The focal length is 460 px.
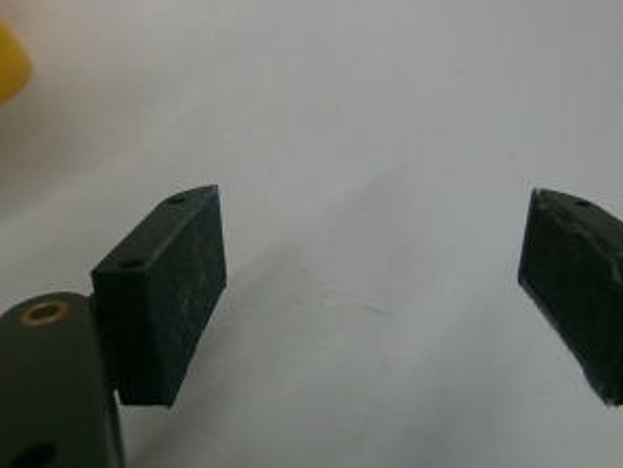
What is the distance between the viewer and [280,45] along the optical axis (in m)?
0.167

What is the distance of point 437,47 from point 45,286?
0.163m

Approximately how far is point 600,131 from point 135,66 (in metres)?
0.185

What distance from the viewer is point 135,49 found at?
154 millimetres

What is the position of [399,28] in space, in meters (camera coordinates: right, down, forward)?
(0.036, -0.084, 0.183)

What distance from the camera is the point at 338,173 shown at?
15.1cm

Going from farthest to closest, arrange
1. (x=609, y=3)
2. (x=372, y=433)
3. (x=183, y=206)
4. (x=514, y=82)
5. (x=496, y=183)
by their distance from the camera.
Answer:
(x=609, y=3) → (x=514, y=82) → (x=496, y=183) → (x=372, y=433) → (x=183, y=206)

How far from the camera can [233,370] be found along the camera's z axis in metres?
0.121

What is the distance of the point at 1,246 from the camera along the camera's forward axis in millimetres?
122

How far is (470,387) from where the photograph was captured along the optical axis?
132mm

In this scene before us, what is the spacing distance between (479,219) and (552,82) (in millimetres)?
85

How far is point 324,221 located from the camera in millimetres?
143

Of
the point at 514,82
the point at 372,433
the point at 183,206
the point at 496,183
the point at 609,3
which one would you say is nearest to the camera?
the point at 183,206

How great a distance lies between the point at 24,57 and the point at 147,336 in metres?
0.113

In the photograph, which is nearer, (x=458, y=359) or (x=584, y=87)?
(x=458, y=359)

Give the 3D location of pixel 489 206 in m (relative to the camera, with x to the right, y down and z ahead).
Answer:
(0.064, -0.010, 0.158)

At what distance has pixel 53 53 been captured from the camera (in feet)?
0.482

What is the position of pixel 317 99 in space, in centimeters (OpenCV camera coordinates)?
(0.3, -4.8, 16.1)

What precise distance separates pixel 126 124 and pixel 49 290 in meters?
0.054

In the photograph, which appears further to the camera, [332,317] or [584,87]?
[584,87]

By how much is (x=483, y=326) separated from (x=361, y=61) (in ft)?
0.347

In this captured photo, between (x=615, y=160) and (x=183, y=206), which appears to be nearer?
(x=183, y=206)

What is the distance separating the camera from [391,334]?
5.24 inches
